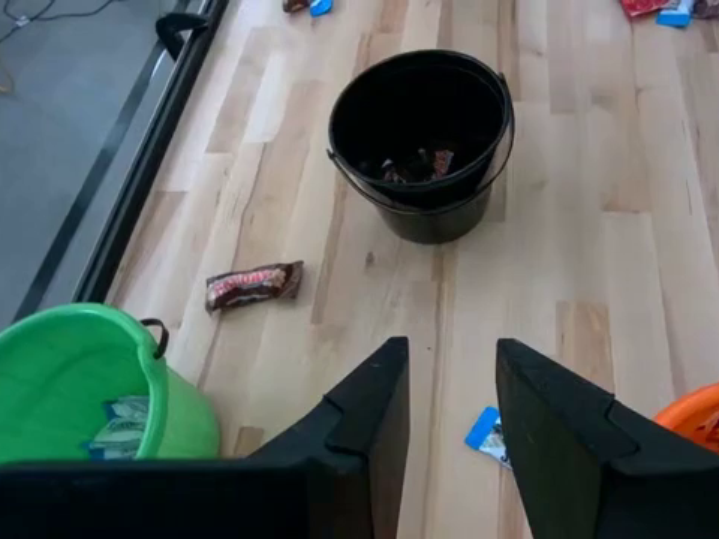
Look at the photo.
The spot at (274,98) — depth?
24.0 inches
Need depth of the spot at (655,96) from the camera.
18.7 inches
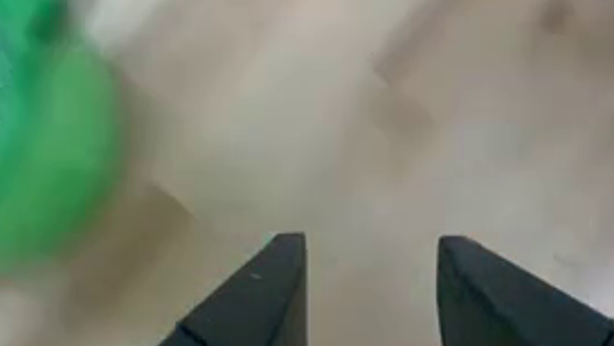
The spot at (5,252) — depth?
10.5 inches
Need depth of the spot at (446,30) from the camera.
12.4 inches
